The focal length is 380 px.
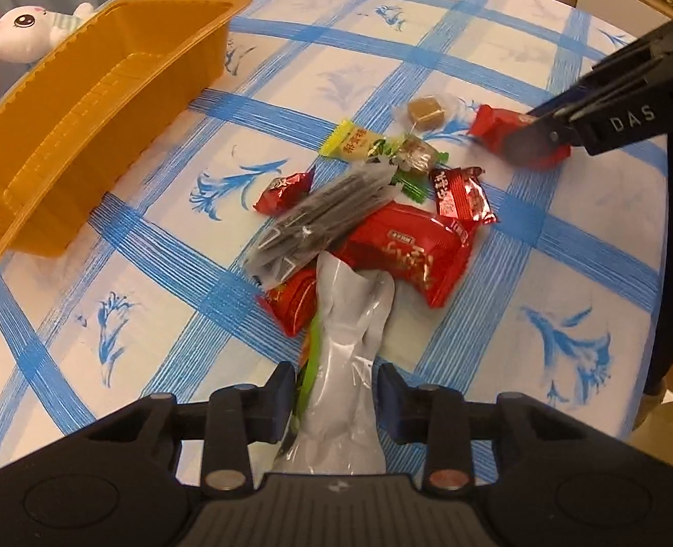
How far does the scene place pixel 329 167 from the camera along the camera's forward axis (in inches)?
8.86

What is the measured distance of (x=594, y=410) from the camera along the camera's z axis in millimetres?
145

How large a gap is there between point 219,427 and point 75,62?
1.328 ft

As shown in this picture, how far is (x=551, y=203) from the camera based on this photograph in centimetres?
19.6

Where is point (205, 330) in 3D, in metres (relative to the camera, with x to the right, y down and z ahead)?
(-0.069, 0.029, 0.190)

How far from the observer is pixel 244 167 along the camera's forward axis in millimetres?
235

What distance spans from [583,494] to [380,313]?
0.390 ft

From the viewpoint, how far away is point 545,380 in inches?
6.17

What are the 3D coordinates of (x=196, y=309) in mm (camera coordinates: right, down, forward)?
(-75, 19, 196)

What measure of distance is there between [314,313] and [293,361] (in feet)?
0.086

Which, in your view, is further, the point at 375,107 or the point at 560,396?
the point at 375,107

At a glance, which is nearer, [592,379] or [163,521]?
[163,521]

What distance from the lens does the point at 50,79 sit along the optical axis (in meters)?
0.265

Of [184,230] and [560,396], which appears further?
[184,230]

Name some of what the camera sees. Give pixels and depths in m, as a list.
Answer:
- caramel (425, 110): 0.224 m
- empty orange tray (67, 123): 0.294 m
- yellow candy (348, 141): 0.218 m
- silver packet (348, 343): 0.148 m
- large red packet (409, 256): 0.159 m

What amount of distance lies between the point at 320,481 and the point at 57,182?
229 millimetres

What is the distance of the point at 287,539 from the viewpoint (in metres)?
0.046

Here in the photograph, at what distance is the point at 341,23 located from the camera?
30.2 cm
